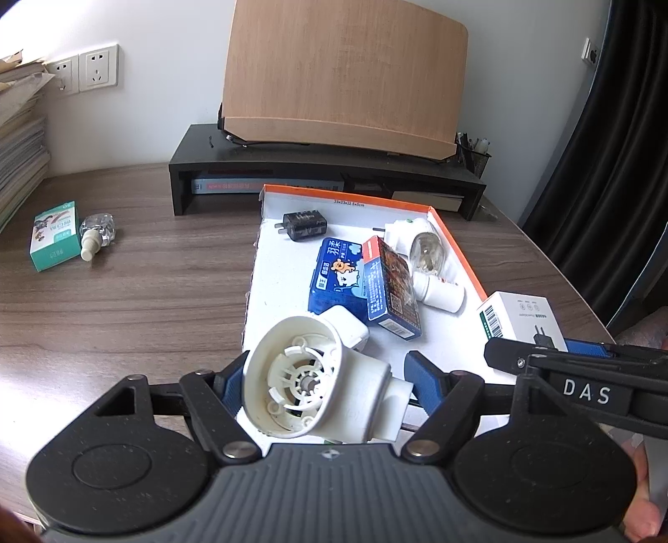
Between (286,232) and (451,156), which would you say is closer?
(286,232)

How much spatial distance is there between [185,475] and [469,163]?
0.711m

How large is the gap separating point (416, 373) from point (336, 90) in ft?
1.392

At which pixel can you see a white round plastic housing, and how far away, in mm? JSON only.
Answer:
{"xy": [309, 384], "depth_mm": 122}

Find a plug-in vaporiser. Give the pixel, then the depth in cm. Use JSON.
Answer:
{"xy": [413, 242], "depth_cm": 34.9}

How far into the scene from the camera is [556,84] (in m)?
0.551

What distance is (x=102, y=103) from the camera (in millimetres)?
384

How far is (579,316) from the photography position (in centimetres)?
38.1

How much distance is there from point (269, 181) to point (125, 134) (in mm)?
328

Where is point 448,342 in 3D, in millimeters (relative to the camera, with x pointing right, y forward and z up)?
(117, 297, -58)

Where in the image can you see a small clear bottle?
[98,232]

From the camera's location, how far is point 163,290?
0.283m

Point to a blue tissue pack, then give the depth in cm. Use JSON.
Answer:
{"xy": [334, 280], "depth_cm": 28.6}

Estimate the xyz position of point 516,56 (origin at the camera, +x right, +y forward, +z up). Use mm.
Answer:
(437, 492, 545)

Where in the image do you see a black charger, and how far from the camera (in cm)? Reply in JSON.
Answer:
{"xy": [305, 226], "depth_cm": 36.9}

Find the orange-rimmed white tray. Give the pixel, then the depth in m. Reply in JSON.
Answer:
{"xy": [284, 272], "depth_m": 0.331}

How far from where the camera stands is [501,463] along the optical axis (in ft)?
0.163

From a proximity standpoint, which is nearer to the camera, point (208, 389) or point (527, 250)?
point (208, 389)

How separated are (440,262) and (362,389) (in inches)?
10.08

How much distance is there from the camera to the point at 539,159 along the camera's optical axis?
2.385 ft

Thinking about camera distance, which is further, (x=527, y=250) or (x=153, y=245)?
(x=527, y=250)

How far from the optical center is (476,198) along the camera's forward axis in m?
0.492

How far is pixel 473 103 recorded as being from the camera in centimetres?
57.7
